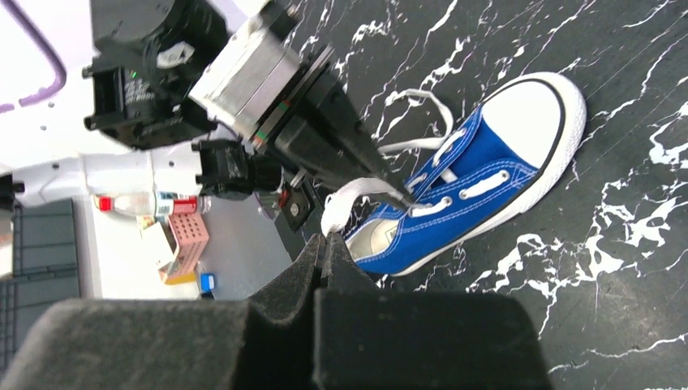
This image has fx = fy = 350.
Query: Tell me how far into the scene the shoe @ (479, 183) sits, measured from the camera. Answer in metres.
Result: 0.28 metres
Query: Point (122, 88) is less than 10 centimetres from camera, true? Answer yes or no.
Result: no
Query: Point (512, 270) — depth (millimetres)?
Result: 310 millimetres
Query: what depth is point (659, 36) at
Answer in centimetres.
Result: 23 centimetres
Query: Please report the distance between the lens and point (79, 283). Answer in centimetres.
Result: 205 centimetres
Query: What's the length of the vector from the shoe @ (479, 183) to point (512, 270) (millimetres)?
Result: 91 millimetres
